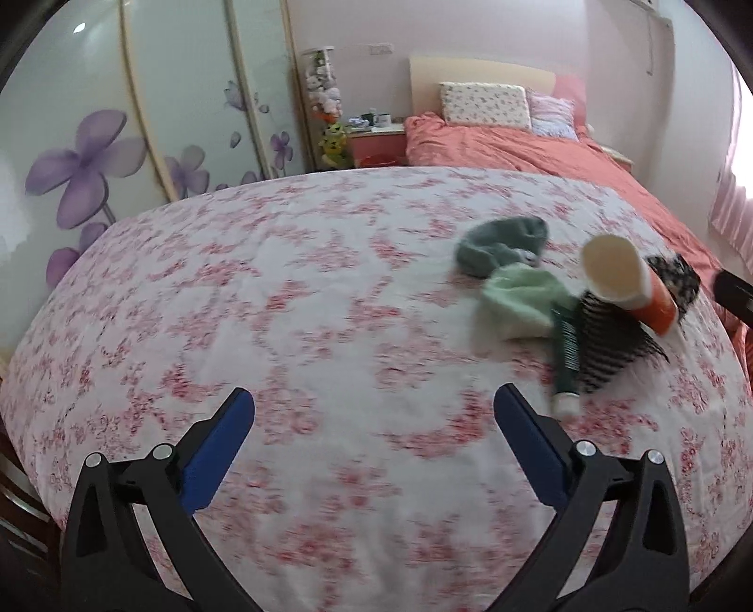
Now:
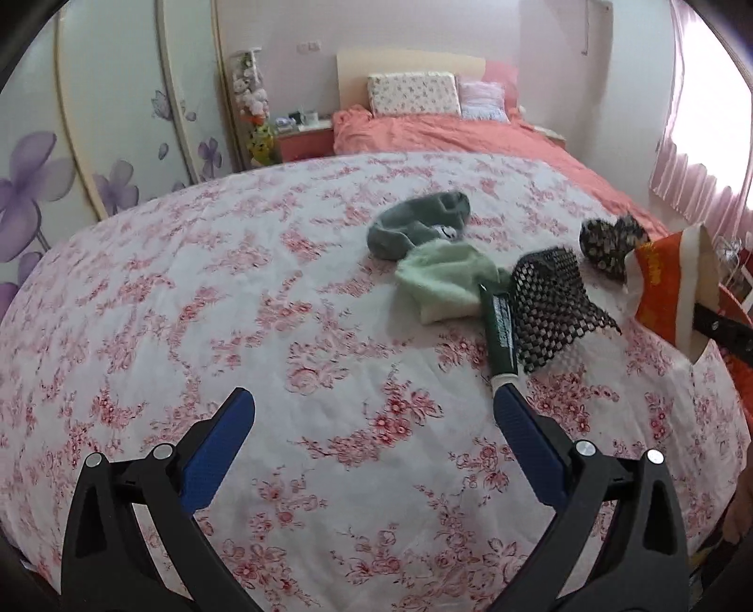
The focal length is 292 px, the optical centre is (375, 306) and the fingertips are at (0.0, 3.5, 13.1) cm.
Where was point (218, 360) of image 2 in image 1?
[307, 351]
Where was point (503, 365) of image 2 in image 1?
[567, 384]
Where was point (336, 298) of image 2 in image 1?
[423, 306]
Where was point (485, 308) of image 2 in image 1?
[556, 331]
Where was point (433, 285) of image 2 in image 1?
[514, 306]
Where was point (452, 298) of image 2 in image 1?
[530, 320]
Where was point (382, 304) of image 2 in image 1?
[466, 317]
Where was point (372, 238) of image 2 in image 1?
[461, 255]
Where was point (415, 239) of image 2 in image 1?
[499, 260]
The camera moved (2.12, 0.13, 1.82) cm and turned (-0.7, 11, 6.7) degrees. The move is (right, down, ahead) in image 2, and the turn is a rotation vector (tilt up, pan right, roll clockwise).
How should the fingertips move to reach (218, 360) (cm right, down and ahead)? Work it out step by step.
Match in image 1: (307, 351)
Lens distortion: too large to triangulate
Depth by eye: about 16.7 cm
Right of the camera: about -10.2 cm
Down from the camera: about 3.5 cm
Offset = (right, down, depth) - fingertips = (-10.2, 3.5, 16.7) - (0.0, 3.5, 13.1) = (-10.2, 0.0, 3.6) cm
Is that point where the fingertips would close? no
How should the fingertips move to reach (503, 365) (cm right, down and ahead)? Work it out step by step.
Match in image 1: (567, 384)
Lens distortion: too large to triangulate
Depth by eye: about 14.6 cm
Right of the camera: about 7.0 cm
Down from the camera: about 3.2 cm
Offset = (right, down, depth) - fingertips = (7.0, 3.2, 14.6) - (0.0, 3.5, 13.1) = (7.0, -0.3, 1.5) cm
Is that point where the fingertips would close? no
